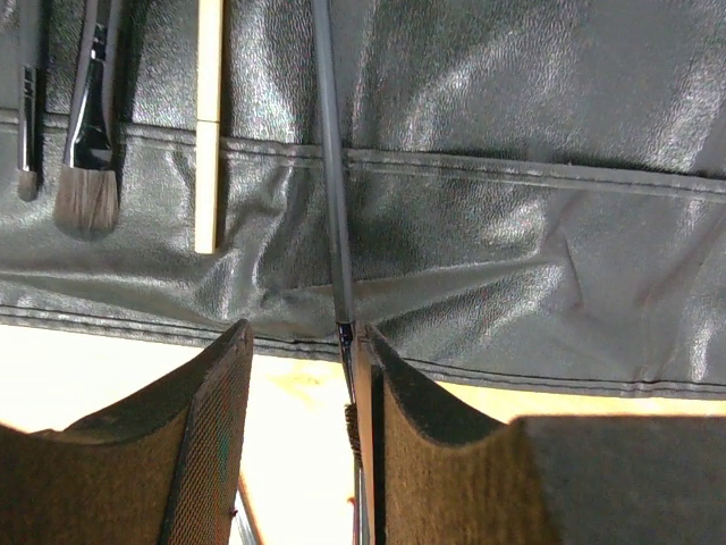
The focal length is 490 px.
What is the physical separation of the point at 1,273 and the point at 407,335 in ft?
0.46

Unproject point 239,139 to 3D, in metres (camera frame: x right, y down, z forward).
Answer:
(-0.038, -0.041, 0.148)

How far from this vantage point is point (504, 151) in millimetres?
157

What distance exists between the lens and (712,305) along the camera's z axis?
0.586ft

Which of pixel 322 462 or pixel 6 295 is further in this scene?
pixel 322 462

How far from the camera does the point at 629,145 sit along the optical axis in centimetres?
15.8

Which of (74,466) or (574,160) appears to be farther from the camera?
(574,160)

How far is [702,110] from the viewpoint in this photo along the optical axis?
15.6 cm

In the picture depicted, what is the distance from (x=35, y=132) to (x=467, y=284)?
14.5 centimetres

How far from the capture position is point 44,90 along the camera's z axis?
13.9 cm

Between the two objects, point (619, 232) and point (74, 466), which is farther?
point (619, 232)

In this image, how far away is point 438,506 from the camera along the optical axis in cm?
5.4

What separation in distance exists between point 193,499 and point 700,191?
16.9 centimetres

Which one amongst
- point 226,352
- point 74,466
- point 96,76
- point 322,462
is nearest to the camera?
point 74,466

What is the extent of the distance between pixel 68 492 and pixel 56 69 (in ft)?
0.46

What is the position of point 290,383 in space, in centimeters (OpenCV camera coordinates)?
(-2.7, 4.2, 18.2)

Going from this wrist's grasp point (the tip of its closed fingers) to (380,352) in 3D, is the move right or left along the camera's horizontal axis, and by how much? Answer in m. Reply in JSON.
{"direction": "right", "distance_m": 0.022}

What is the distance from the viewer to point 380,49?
0.14m

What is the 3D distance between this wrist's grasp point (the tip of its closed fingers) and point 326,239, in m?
0.03

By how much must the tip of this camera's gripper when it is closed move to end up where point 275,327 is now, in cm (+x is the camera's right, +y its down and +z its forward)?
(-1.3, 0.1, 2.2)

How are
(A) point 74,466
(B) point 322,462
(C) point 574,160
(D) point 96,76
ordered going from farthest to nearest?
(B) point 322,462
(C) point 574,160
(D) point 96,76
(A) point 74,466

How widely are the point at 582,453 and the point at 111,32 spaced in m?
0.15

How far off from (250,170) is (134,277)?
5.4 centimetres

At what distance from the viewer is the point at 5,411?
17.9cm

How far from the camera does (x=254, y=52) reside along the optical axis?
0.461 feet

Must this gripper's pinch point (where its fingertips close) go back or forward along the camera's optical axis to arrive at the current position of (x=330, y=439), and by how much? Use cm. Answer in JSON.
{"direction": "forward", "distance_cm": 4.4}

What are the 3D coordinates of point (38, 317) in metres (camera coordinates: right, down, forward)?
(-0.115, 0.016, 0.163)
